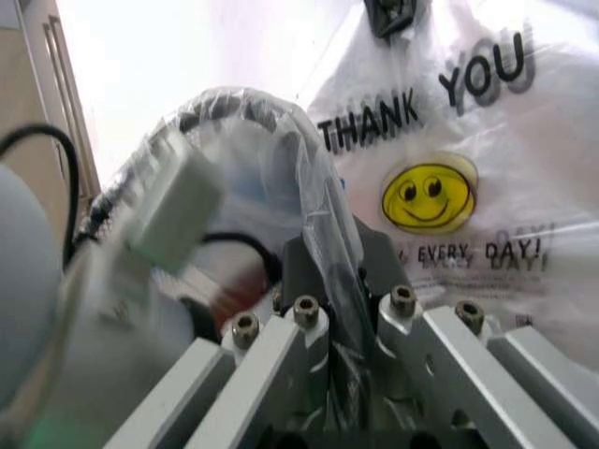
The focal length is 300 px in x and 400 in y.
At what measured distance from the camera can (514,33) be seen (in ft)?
0.903

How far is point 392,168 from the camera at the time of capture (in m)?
0.387

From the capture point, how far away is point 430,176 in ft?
1.169

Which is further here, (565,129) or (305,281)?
(565,129)

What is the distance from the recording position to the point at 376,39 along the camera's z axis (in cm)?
36.8

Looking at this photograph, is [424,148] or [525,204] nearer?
[525,204]

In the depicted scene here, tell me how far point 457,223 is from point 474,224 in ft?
0.058

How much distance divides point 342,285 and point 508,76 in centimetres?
28.7

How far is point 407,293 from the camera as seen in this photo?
0.309 ft

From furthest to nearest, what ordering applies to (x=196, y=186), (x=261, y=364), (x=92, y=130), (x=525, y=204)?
1. (x=92, y=130)
2. (x=525, y=204)
3. (x=196, y=186)
4. (x=261, y=364)

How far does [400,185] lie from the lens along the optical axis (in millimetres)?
388

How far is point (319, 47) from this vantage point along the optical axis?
0.435 m

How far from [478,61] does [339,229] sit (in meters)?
0.287

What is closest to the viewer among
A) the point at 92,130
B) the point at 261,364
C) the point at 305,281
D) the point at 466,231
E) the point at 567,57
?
the point at 261,364

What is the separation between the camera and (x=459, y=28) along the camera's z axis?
313 mm

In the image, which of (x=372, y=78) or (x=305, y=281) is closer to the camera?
(x=305, y=281)

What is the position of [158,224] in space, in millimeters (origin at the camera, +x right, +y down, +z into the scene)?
(-57, 0, 125)

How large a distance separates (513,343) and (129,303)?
14.1cm

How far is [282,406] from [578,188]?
31.8 centimetres

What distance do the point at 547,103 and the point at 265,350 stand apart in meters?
0.318

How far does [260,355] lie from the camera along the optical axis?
7.2 cm

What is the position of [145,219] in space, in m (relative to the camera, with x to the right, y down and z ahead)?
(-0.062, -0.002, 0.123)

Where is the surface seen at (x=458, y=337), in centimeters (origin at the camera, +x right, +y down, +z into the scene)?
(3.9, 2.0, 7.3)
